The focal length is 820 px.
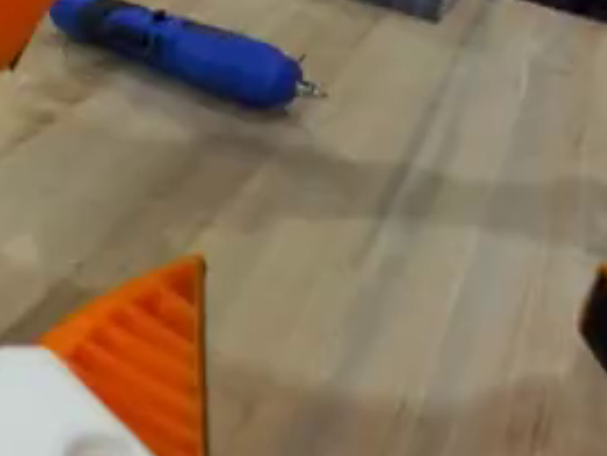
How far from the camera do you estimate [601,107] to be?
74.8 centimetres

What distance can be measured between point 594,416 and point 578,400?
11mm

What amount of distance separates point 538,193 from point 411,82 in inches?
6.48

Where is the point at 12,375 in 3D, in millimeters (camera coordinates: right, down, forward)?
(-51, 26, 137)

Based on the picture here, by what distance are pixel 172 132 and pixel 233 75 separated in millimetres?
64

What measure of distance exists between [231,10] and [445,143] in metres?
0.26

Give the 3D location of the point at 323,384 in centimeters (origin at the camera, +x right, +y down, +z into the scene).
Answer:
(0.9, 7.6, 39.7)

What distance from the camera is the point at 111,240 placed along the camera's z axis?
17.78 inches

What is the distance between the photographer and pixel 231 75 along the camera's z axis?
590 millimetres

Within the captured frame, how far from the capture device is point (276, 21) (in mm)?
765

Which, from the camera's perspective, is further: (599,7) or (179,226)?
(599,7)

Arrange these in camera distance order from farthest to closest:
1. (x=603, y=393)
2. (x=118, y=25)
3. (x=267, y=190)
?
(x=118, y=25), (x=267, y=190), (x=603, y=393)

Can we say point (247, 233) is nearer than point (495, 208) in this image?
Yes

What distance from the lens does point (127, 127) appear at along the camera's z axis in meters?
0.56

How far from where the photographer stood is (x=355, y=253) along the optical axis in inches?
19.32

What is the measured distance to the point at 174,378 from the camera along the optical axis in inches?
5.67

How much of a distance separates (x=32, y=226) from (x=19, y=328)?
0.272 ft

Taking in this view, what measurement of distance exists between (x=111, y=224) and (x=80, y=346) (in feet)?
1.05

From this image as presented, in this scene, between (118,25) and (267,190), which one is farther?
(118,25)

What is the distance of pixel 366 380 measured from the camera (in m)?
0.41

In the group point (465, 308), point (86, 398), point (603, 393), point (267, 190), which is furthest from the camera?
point (267, 190)

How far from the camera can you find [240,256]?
46.4cm

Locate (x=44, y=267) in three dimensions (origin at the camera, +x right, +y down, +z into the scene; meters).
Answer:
(-0.136, 0.021, 0.419)
